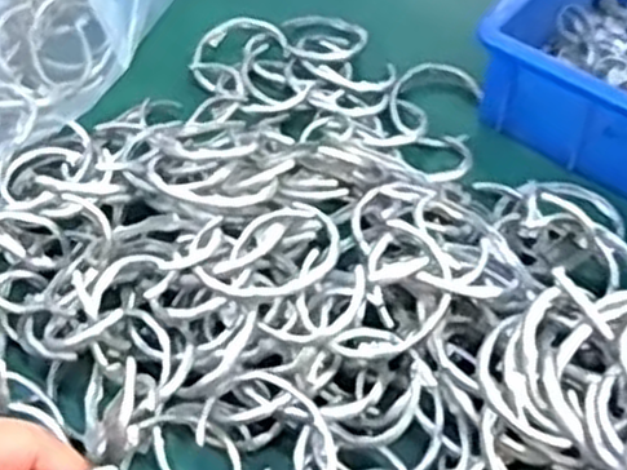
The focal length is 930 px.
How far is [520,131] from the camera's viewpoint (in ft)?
1.818

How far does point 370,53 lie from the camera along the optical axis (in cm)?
62.7

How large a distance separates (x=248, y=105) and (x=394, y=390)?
0.193 m

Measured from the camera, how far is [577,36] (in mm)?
589

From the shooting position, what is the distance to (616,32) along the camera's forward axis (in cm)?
61.7

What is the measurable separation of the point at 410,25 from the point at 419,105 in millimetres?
91

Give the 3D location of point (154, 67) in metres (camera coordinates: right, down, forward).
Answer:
(-0.104, -0.109, 0.588)

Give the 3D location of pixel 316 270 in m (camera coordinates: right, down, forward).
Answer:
(-0.001, 0.014, 0.421)

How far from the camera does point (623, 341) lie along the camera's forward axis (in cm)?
41.1

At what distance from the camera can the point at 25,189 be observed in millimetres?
472

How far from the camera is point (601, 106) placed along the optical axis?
0.508m

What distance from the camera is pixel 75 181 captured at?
0.474m

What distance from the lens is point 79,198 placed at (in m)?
0.469

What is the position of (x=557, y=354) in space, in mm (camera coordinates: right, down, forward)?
(100, 47, 413)
